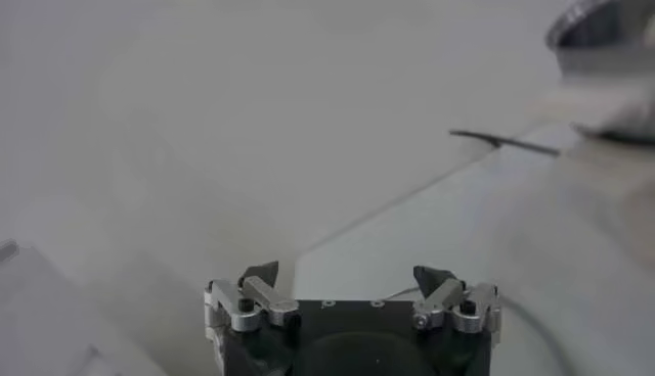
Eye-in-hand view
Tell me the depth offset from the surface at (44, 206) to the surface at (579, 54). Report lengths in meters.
about -0.393 m
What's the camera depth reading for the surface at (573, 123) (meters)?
about 0.234 m
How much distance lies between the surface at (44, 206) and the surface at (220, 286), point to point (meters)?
about 0.680 m
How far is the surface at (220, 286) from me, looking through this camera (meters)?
about 0.172 m
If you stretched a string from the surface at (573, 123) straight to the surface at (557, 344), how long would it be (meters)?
about 0.203 m
